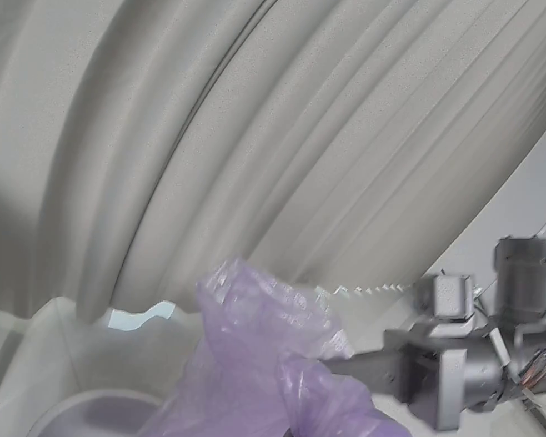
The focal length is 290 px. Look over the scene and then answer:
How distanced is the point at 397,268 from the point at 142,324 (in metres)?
1.79

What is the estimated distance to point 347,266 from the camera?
1369 mm

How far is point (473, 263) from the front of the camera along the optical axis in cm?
250.1

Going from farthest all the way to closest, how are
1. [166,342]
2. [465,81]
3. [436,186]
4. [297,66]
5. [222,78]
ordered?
[436,186], [465,81], [166,342], [297,66], [222,78]

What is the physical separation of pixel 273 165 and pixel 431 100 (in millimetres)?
564

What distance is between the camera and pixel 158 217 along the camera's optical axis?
1.801 feet

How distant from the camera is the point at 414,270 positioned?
234.8cm

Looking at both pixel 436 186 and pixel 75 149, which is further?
pixel 436 186

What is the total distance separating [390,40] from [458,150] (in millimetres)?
818

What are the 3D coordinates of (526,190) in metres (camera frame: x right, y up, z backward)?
(2.548, 0.408, -2.311)

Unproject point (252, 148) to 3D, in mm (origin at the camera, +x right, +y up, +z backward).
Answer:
(-43, 144, -602)

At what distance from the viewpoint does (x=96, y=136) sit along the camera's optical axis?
1.445 ft

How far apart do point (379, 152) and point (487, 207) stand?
2517 millimetres

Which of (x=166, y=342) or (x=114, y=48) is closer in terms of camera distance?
(x=114, y=48)

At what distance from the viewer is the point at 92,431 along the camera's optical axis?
0.28 m

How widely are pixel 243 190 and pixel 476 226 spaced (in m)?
2.88

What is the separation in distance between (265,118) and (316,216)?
15.96 inches

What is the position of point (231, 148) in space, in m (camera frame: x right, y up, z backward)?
(-0.080, 0.136, -0.566)

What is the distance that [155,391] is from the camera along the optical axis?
0.55 metres

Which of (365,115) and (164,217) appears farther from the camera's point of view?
(365,115)

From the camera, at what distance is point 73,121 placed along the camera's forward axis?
14.71 inches

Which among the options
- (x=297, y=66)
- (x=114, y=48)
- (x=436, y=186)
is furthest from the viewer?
(x=436, y=186)

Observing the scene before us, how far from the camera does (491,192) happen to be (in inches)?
92.42
